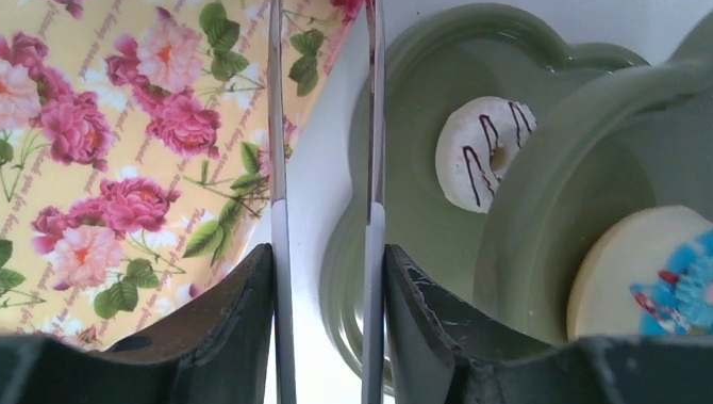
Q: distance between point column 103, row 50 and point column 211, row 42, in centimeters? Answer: 4.9 centimeters
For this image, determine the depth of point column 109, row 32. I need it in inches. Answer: 8.0 inches
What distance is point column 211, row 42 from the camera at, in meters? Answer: 0.221 meters
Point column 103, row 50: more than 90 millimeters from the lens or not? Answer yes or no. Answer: Yes
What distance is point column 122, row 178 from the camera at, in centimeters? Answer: 21.8 centimeters
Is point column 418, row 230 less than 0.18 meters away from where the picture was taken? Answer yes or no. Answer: No
